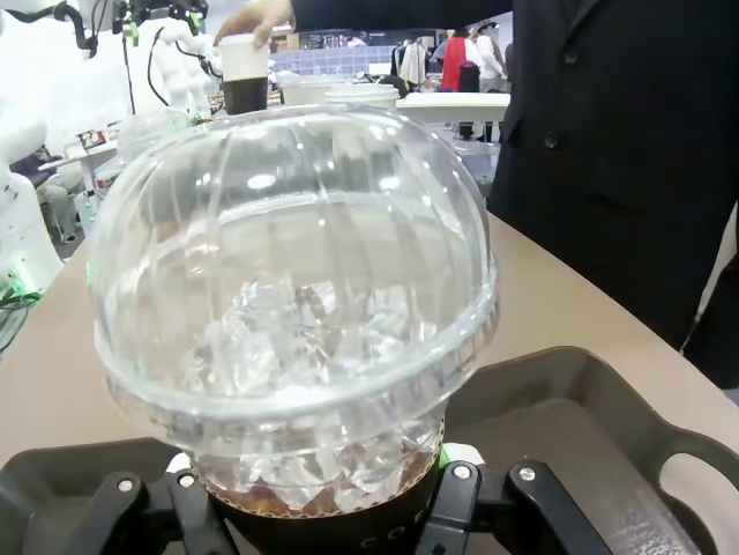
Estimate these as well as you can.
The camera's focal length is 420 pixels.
The range from the camera to point (x=516, y=187) is 0.494 meters.
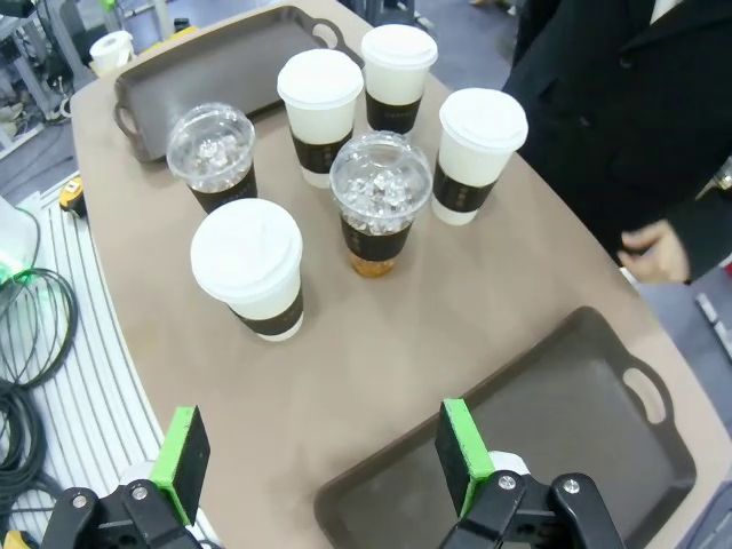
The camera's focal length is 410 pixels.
The range from the camera to point (x=94, y=470) is 0.492 meters.
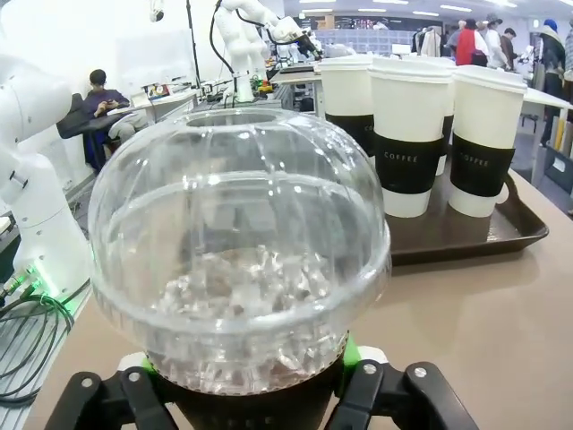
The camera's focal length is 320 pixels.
The range from the camera to point (x=218, y=101) is 2.050 meters.
